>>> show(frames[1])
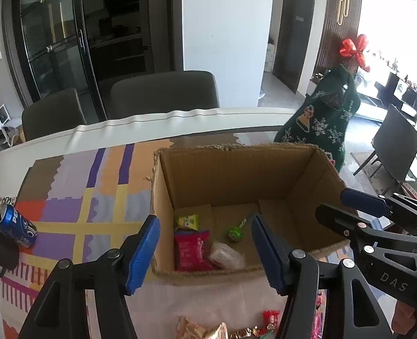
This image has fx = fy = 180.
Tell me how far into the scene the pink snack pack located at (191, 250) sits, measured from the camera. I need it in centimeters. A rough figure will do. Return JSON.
{"estimate_cm": 24}
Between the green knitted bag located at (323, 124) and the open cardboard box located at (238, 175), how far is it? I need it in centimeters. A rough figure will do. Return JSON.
{"estimate_cm": 20}
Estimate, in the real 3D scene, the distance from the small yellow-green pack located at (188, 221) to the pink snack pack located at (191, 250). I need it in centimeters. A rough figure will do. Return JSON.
{"estimate_cm": 6}
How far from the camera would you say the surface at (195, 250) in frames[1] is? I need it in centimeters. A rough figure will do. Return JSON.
{"estimate_cm": 24}
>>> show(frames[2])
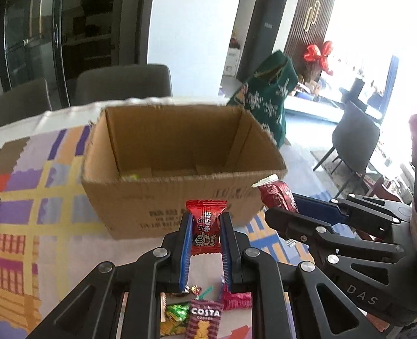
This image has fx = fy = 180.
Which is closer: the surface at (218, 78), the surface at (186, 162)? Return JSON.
{"estimate": "surface at (186, 162)"}
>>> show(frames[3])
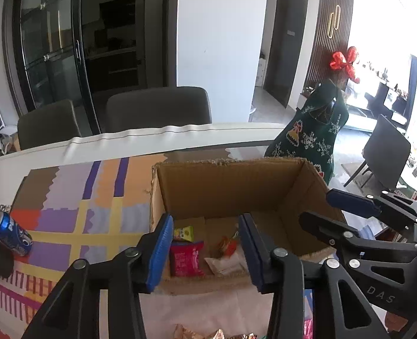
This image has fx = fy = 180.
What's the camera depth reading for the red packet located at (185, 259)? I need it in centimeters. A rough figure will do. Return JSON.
{"estimate_cm": 25}
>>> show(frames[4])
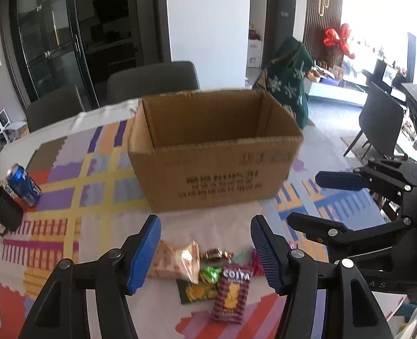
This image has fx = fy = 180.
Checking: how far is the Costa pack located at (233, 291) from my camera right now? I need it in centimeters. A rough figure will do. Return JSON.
{"estimate_cm": 21}
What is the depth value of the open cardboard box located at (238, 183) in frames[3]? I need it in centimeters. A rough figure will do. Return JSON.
{"estimate_cm": 27}
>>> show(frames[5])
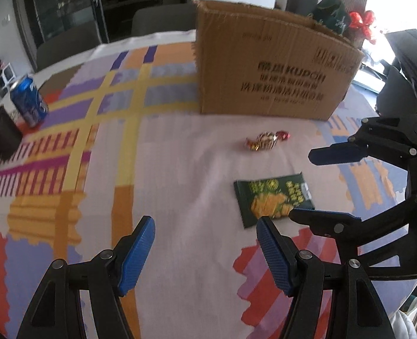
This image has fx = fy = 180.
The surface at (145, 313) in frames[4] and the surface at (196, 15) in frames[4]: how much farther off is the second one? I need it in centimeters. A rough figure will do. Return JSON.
{"estimate_cm": 75}
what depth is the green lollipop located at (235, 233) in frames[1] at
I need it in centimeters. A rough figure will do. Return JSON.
{"estimate_cm": 28}
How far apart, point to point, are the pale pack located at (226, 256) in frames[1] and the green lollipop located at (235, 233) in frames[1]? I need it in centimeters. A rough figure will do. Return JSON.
{"estimate_cm": 5}
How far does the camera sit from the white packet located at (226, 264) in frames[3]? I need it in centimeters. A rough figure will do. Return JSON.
{"estimate_cm": 27}
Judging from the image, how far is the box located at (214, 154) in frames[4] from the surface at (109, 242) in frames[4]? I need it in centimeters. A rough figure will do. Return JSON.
{"estimate_cm": 24}
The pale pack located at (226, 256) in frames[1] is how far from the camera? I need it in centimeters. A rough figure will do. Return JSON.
{"estimate_cm": 24}
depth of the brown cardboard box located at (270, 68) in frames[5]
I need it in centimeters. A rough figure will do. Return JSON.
{"estimate_cm": 19}
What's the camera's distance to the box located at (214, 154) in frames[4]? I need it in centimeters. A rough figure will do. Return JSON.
{"estimate_cm": 22}
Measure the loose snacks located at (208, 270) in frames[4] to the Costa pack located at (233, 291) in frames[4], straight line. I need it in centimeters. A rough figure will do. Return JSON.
{"estimate_cm": 5}
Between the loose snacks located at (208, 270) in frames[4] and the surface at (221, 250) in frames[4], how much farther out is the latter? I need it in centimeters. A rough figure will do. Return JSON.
{"estimate_cm": 5}
